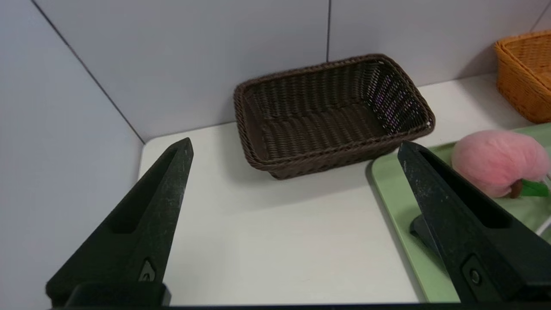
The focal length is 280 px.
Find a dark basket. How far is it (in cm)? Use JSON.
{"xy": [331, 116], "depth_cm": 56.0}
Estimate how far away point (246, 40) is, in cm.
45.8
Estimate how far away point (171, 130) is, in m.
0.593
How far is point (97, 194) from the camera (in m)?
0.421
